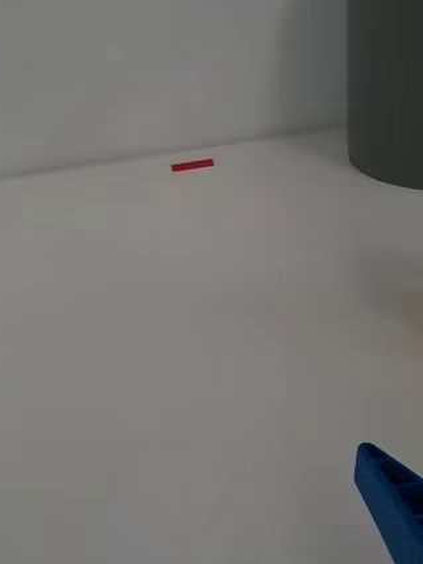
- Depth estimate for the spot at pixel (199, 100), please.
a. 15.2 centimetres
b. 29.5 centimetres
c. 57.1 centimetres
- c.
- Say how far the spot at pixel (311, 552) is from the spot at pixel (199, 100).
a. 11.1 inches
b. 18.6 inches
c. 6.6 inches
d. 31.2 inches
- b.
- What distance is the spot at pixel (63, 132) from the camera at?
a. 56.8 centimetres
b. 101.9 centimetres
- a.
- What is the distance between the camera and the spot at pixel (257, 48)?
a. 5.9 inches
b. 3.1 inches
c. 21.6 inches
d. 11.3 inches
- c.
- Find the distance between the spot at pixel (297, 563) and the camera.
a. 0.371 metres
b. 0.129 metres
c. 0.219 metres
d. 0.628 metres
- c.
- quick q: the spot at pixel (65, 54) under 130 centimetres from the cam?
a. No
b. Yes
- b.
